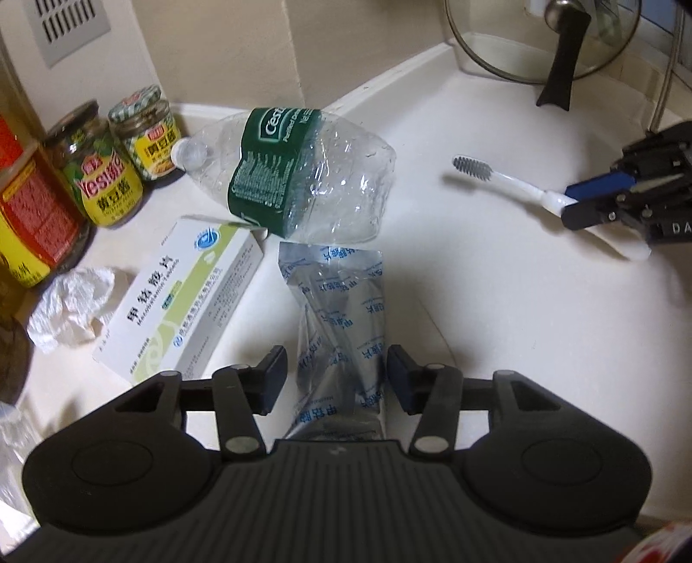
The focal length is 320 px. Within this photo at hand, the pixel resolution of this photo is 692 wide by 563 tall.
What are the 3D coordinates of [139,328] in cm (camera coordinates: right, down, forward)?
(-11.8, 3.3, 16.7)

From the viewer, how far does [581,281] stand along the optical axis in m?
0.18

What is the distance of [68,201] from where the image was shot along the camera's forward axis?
23.2cm

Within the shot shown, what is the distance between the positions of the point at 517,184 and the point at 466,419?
0.16 meters

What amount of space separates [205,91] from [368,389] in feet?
0.97

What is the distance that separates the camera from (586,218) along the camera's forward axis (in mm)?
161

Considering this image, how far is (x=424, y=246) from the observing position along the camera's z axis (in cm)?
21.1

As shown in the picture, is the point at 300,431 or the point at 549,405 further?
the point at 300,431

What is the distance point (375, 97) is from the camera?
25.3 cm

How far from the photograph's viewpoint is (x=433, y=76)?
333mm

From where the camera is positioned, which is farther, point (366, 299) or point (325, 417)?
point (366, 299)

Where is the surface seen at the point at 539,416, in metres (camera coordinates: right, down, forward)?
(0.049, 0.034, 0.061)

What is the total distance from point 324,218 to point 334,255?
51 millimetres

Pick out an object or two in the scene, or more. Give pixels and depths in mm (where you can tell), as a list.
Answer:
- green label (271, 155): 209 mm
- white medicine box (181, 303): 174 mm
- silver foil packet (341, 320): 146 mm
- crumpled tissue (69, 303): 169 mm
- glass pot lid (540, 39)

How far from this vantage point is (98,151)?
8.45 inches

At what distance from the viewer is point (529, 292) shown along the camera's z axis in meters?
0.18

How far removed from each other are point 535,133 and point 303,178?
278mm

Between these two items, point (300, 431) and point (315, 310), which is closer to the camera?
point (300, 431)
